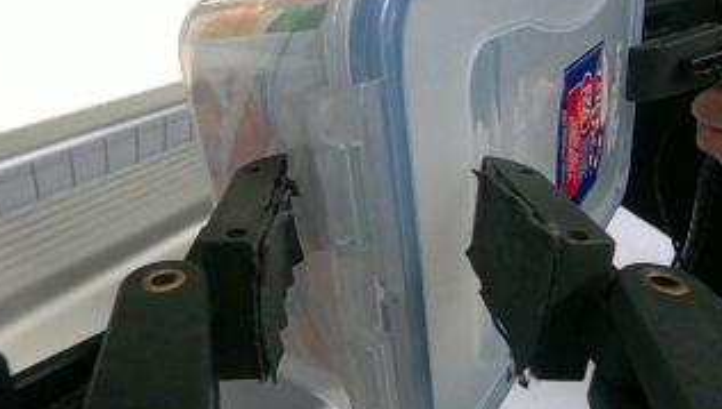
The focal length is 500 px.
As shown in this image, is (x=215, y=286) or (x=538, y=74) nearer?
(x=215, y=286)

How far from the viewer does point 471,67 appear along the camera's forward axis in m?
0.11

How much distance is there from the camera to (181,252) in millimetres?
340

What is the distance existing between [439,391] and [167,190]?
315 millimetres

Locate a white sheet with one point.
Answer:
(26, 10)

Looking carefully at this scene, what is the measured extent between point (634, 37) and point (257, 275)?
222mm

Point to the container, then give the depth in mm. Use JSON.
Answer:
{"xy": [492, 53], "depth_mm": 124}

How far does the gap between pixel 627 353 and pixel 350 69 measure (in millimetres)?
60

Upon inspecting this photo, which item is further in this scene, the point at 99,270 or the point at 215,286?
the point at 99,270

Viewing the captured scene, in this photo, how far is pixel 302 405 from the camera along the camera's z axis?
30.2cm

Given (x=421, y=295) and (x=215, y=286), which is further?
(x=421, y=295)

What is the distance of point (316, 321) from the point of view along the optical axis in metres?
0.13

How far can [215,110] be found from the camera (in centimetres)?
15.1

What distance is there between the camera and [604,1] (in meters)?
0.19

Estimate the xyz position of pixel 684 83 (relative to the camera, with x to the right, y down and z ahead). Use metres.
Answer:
(0.136, -0.051, 0.211)

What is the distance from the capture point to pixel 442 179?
0.345 feet

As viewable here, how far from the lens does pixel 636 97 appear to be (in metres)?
0.21

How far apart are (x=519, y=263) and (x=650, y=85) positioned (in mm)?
164

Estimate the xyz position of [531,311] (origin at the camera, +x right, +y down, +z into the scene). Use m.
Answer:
(0.027, 0.017, 0.081)
